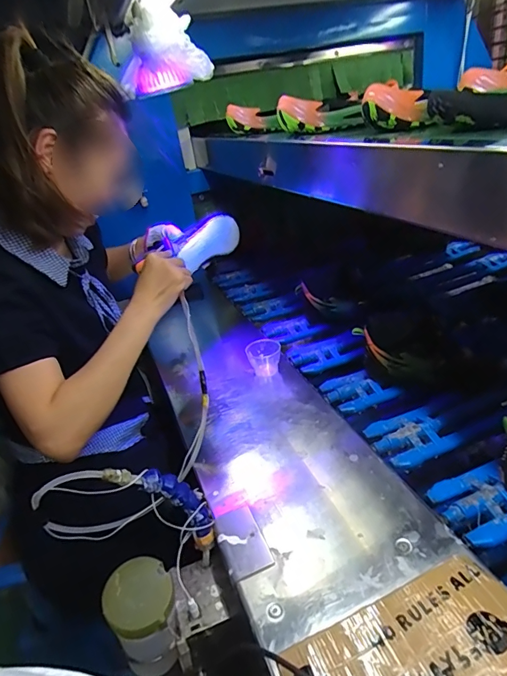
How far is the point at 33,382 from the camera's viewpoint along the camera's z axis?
1.827 feet

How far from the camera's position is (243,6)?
939 millimetres

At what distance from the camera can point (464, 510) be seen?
1.733ft

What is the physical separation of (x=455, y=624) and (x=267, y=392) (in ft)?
1.408

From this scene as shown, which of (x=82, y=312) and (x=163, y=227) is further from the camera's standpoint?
(x=163, y=227)

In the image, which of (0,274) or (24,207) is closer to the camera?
(0,274)

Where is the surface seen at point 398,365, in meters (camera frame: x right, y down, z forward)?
(0.252, 0.049, 0.743)

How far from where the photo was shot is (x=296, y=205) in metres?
1.285

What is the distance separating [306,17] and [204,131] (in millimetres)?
385

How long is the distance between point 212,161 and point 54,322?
2.521ft

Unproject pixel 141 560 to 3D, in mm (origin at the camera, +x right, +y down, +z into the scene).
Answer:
(-127, 253, 484)

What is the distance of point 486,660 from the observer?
0.362 metres

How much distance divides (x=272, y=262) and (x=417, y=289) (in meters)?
0.458

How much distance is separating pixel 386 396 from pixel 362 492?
0.884 feet

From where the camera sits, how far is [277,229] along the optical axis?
4.360 ft

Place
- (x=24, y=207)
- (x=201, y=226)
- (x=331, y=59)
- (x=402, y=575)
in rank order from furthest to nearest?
(x=331, y=59), (x=201, y=226), (x=24, y=207), (x=402, y=575)

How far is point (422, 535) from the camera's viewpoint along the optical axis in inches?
18.64

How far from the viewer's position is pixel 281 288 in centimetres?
121.5

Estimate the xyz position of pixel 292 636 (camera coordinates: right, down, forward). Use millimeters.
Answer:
(36, 280, 400)

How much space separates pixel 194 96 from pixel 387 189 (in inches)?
22.24

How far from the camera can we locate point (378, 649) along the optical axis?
14.97 inches

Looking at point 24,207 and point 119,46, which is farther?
point 119,46

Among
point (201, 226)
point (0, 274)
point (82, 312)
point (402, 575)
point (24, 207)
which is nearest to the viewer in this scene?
point (402, 575)
